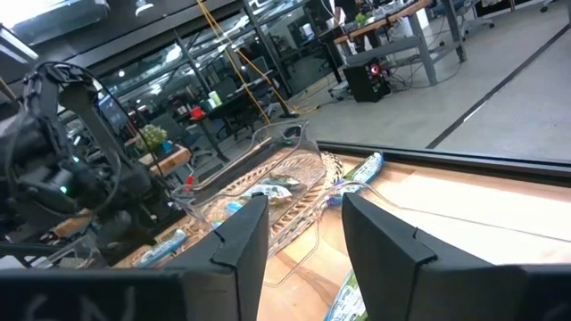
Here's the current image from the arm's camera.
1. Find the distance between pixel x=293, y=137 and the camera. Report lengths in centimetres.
81.4 cm
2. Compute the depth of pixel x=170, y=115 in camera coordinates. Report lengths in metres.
4.621 m
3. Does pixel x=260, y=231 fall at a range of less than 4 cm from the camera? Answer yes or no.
no
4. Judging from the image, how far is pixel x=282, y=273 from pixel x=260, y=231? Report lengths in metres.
0.316 m
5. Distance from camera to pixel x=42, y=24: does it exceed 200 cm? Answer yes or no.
yes
